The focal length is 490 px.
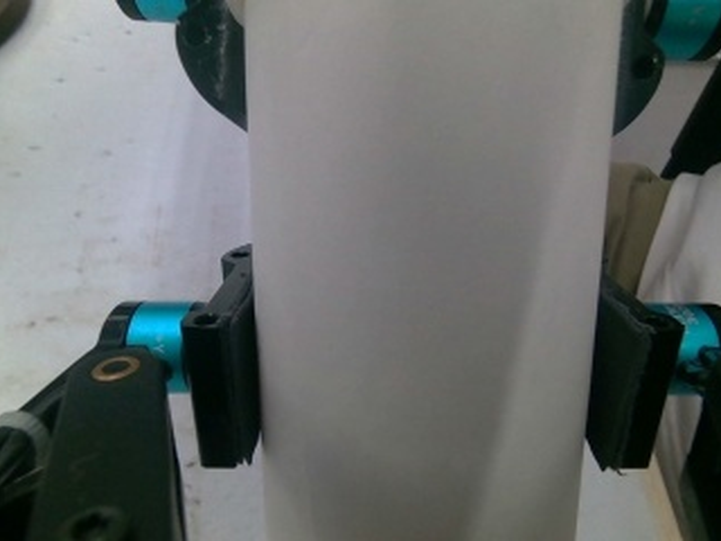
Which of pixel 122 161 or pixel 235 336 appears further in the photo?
pixel 122 161

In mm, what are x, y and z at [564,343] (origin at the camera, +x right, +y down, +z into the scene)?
(31, 11, 74)

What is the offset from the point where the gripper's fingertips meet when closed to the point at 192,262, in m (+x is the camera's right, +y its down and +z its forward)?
(-0.076, -0.009, 0.076)

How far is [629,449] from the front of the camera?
8.0 cm

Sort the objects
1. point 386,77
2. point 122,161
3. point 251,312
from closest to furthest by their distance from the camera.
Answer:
point 386,77
point 251,312
point 122,161

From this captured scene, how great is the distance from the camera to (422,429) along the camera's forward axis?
0.07m

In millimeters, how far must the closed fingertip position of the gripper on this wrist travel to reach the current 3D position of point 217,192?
121

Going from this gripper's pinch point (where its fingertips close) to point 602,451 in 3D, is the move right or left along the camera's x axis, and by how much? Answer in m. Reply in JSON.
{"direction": "right", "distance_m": 0.030}

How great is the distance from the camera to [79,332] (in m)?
0.17

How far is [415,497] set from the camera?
0.07 metres

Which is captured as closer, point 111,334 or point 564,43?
point 564,43

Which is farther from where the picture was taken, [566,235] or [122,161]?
[122,161]

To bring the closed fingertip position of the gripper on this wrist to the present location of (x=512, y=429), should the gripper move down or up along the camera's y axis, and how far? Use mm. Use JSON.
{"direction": "down", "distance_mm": 18}

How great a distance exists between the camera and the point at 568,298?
0.07m

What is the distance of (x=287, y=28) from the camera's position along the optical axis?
0.210ft

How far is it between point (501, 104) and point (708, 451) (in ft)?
0.19

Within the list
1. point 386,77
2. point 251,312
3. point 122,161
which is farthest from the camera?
point 122,161

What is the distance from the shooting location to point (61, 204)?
0.20 m

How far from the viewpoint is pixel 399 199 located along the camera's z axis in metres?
0.06

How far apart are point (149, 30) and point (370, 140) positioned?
0.792 ft

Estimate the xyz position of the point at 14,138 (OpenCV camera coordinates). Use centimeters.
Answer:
(-15.4, -5.9, 21.6)

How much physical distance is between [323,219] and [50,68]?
241 mm

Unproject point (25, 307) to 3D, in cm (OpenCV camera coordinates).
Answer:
(-12.3, 1.4, 17.9)

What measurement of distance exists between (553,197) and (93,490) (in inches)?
2.56

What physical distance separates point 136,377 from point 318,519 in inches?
1.43

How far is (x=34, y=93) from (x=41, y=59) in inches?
0.92

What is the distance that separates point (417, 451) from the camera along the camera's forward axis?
2.81 inches
